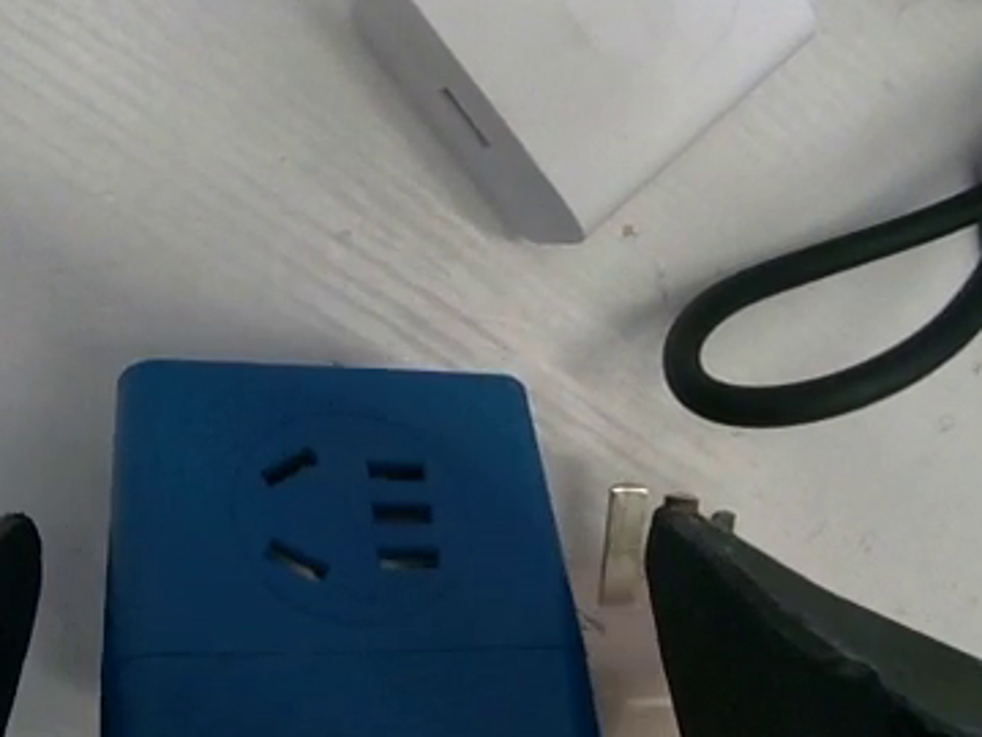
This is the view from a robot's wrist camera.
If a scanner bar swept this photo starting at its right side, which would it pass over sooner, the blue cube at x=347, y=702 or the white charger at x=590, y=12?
the white charger

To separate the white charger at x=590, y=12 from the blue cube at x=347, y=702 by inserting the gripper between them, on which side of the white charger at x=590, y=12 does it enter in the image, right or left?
left

